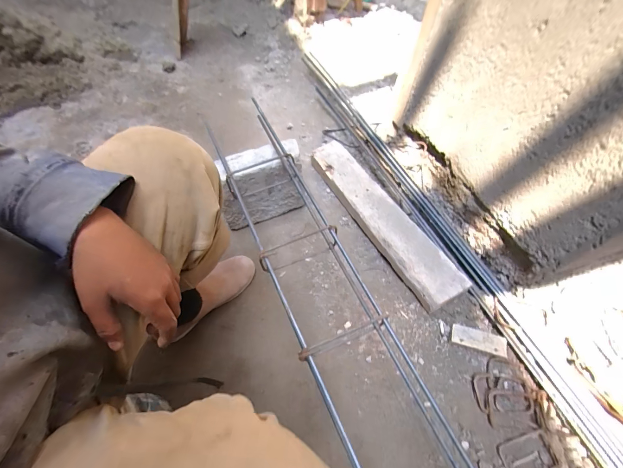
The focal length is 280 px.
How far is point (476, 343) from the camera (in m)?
0.594
